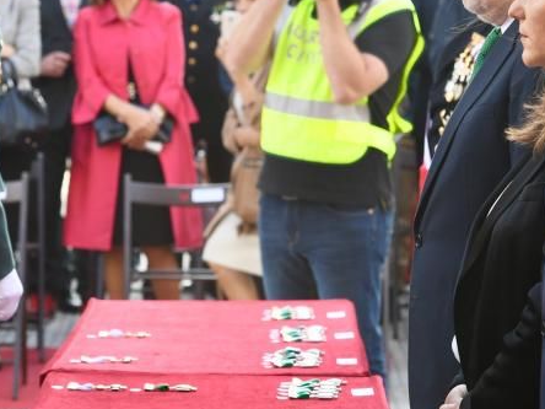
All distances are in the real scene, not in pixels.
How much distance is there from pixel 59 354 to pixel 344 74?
1.78 meters

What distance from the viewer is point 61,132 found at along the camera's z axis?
8.19 meters

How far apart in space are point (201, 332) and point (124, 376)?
0.61 metres

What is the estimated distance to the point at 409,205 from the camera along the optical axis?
8.54m

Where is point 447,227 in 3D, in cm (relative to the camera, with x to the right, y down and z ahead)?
(37, 5, 365)

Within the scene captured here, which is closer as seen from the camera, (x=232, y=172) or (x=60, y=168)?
(x=232, y=172)

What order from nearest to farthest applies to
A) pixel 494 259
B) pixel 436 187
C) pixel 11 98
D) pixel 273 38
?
pixel 494 259, pixel 436 187, pixel 273 38, pixel 11 98

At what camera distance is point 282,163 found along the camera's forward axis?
18.0 ft

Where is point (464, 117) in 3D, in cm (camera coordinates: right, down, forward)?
(41, -19, 363)

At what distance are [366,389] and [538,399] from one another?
0.53m

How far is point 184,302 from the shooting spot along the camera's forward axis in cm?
471

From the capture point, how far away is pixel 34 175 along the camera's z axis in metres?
7.51

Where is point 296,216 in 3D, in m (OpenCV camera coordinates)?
(0.08, 0.04, 5.50)

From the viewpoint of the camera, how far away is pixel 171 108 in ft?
25.4

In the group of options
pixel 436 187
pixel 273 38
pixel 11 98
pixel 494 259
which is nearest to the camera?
pixel 494 259

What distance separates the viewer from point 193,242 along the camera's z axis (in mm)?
7623

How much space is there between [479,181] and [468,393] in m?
0.63

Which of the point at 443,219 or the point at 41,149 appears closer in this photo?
the point at 443,219

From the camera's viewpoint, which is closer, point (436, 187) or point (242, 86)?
point (436, 187)

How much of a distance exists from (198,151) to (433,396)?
210 inches

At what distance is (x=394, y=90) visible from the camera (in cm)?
556

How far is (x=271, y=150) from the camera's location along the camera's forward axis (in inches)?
217

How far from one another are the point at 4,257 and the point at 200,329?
544 mm
